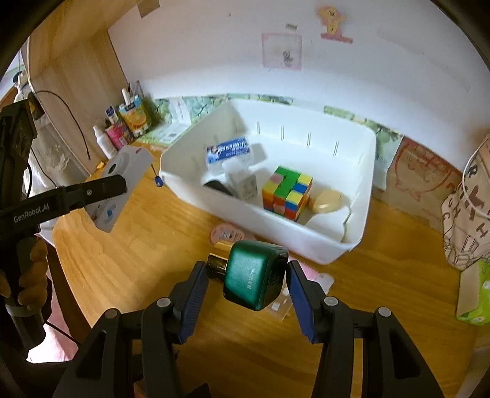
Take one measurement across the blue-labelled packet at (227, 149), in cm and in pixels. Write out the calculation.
Actual size ~ 7.9 cm
Edges: (207, 155), (248, 144)
Size in pixels = sqrt((248 - 207)**2 + (155 - 144)**2) = 42 px
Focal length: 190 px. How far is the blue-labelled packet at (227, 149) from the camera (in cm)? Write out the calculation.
Distance = focal length * actual size / size in pixels = 190 * 7.9 / 42 = 35.7 cm
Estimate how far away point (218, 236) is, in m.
0.262
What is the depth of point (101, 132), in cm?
41.7
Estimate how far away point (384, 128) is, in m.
0.233
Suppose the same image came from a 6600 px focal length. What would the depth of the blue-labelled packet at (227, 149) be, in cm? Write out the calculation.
Distance = focal length * actual size / size in pixels = 6600 * 7.9 / 42 = 1241.4 cm
